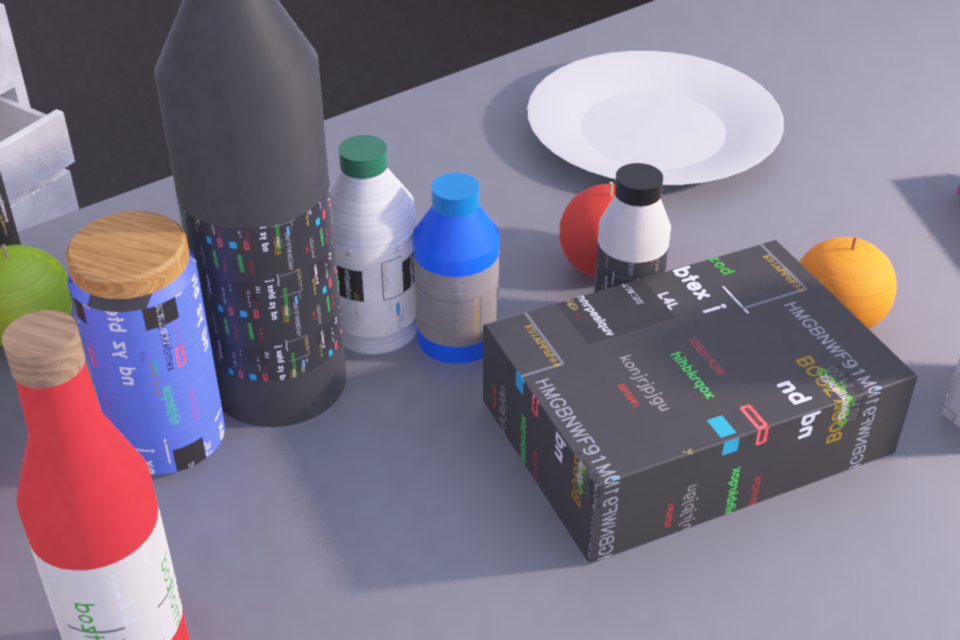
Given 300 millimetres, is the box near [690, 395] nearer the camera than that? Reply YES or NO.

NO.

Which is nearest the camera out of the spot at [330, 173] and the bottle near [373, 249]?

The bottle near [373, 249].

which of the spot at [461, 407] and the spot at [877, 65] does the camera see from farther away

The spot at [877, 65].

Could you check if the spot at [834, 551] is closer to the camera than 2000 millimetres? Reply YES or NO.

YES.

